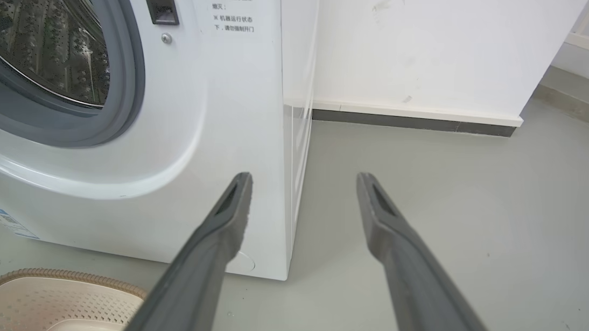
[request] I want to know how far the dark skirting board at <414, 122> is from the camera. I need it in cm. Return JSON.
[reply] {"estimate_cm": 87.9}
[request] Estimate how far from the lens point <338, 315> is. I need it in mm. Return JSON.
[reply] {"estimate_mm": 483}
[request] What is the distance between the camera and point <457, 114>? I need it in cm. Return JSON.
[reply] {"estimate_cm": 82.4}
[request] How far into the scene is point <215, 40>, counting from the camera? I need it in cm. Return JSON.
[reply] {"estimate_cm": 20.3}
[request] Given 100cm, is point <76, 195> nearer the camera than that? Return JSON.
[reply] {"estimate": true}
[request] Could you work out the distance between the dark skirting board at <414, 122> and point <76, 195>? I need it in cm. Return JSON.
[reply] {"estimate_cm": 90.2}
